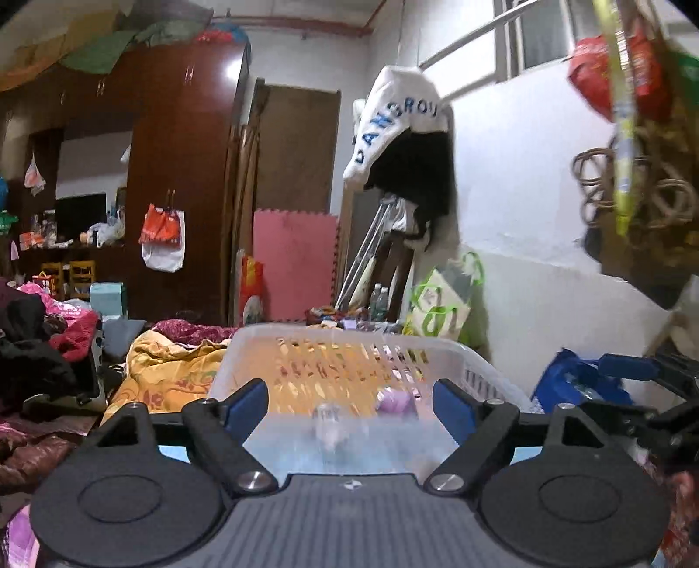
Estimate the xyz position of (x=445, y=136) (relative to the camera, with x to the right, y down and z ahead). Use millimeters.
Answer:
(435, -793, 1286)

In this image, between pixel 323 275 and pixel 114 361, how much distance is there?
2.057 meters

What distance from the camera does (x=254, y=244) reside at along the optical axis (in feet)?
8.598

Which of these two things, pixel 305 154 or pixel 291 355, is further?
pixel 305 154

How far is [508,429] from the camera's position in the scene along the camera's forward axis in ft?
0.262

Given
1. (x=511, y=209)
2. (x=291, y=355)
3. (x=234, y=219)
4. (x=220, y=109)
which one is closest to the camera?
(x=291, y=355)

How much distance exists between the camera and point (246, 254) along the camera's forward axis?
8.485 ft

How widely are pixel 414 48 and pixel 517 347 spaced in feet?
6.261

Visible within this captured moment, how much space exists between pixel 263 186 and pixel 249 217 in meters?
0.331

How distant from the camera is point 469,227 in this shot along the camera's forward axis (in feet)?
4.006

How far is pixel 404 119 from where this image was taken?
44.87 inches

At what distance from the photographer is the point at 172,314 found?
2.209 m

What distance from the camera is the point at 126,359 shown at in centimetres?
99.7

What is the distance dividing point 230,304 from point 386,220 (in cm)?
141.0

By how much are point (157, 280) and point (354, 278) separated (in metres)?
1.460

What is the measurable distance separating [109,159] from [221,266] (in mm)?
1597

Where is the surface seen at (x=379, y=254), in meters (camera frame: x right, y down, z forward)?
(0.172, -0.332, 1.893)

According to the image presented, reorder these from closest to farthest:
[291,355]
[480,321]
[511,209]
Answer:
1. [291,355]
2. [511,209]
3. [480,321]

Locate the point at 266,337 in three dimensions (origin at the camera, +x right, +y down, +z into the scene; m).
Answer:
(-0.097, 0.030, 0.371)

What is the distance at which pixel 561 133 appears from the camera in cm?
72.0

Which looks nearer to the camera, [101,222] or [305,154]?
[101,222]

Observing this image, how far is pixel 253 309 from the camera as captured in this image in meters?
2.555

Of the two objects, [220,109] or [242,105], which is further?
[242,105]
